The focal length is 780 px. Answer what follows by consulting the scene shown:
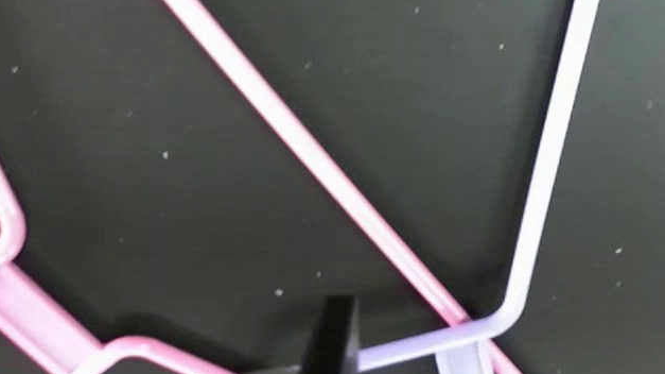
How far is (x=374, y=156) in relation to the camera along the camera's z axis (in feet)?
0.844

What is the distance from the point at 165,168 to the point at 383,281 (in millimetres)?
81

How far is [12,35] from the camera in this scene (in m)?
0.247

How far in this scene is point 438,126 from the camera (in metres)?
0.253

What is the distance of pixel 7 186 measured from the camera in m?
0.260

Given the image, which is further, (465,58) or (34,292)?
(34,292)

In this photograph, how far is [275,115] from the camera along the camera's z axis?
9.88 inches

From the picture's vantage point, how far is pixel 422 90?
24.9cm

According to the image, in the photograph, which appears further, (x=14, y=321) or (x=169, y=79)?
(x=14, y=321)

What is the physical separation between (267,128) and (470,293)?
0.090m

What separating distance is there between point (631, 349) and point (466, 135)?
105 millimetres

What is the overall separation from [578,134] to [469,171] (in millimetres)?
38

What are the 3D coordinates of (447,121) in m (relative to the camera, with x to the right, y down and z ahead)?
(0.038, -0.021, 0.252)

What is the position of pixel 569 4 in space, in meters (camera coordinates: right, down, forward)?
(0.073, -0.056, 0.237)

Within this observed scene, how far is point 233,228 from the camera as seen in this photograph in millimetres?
266

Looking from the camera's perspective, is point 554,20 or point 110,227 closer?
point 554,20

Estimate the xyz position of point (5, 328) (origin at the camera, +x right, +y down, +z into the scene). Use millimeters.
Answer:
(-110, 49, 277)

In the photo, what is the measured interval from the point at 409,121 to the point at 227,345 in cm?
10.3

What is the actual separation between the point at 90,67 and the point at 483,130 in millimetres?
123

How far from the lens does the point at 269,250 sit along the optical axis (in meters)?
0.268

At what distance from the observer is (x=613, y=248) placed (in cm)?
26.4
